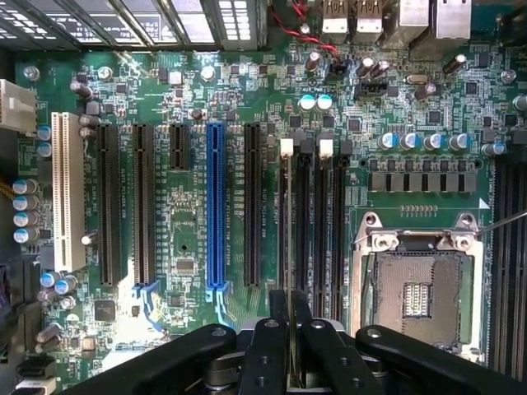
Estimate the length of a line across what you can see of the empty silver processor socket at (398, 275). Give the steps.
Actual size ≈ 6.2 cm
Opposite edges: (351, 274), (458, 278)
Size in pixels = √((458 - 351)² + (278 - 274)²) = 107 px
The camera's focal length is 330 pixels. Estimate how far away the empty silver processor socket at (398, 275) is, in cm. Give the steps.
Distance = focal length × actual size / size in pixels = 330 × 6.2 / 107 = 19.1 cm
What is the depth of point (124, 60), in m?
0.183
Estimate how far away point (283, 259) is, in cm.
18.7
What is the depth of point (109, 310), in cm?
18.9
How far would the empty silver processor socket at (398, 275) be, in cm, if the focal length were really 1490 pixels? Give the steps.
Distance = focal length × actual size / size in pixels = 1490 × 6.2 / 107 = 86.3 cm
